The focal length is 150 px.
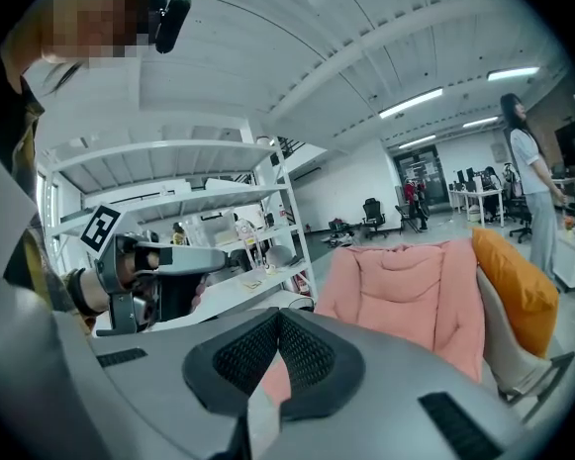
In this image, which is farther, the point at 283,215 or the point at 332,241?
the point at 332,241

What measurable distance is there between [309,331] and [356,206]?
4773 millimetres

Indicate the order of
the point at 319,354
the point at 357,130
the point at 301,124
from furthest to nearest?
the point at 357,130
the point at 301,124
the point at 319,354

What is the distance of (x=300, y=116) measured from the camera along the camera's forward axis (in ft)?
7.69

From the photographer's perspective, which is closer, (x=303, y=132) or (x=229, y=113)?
(x=229, y=113)

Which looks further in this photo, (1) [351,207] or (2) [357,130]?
(1) [351,207]

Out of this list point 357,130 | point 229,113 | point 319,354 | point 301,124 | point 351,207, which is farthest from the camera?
point 351,207

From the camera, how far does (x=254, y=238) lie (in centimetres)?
115.9

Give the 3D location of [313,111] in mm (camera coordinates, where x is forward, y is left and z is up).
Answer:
(2268, -478, 2123)

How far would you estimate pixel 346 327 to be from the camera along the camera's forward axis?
3.16 inches

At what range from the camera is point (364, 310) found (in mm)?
592

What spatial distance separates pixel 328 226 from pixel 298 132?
315.0 cm

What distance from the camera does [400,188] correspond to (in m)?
3.64

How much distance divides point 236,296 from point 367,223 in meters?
3.92

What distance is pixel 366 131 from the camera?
3094mm

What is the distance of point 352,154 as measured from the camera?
4.06 metres

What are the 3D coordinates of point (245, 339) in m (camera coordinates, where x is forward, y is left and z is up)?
(0.072, 0.023, -0.062)

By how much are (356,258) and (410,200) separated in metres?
3.89

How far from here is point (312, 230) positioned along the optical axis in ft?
17.82

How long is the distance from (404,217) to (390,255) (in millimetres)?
3853

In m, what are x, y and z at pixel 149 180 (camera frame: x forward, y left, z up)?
(1.108, 1.344, 0.495)

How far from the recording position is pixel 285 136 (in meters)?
2.48

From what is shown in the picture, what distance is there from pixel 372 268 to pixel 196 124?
2.36m
